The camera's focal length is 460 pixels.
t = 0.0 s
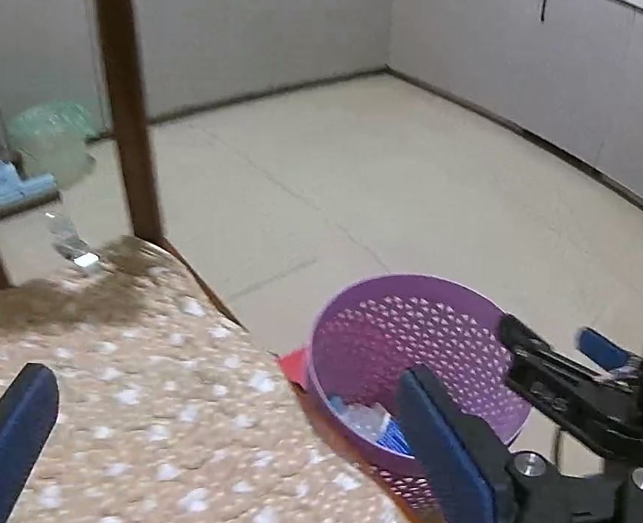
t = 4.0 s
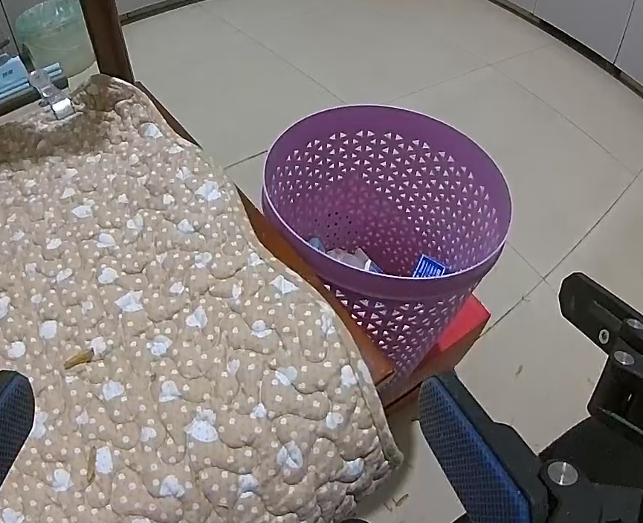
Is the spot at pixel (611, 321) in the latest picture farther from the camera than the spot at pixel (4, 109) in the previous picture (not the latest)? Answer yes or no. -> no
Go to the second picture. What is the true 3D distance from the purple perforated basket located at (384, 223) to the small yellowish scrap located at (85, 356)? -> around 37 cm
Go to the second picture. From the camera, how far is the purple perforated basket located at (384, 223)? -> around 53 cm
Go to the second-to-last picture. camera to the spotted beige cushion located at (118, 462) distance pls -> around 26 cm
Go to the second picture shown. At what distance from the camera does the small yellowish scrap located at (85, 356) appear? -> around 24 cm
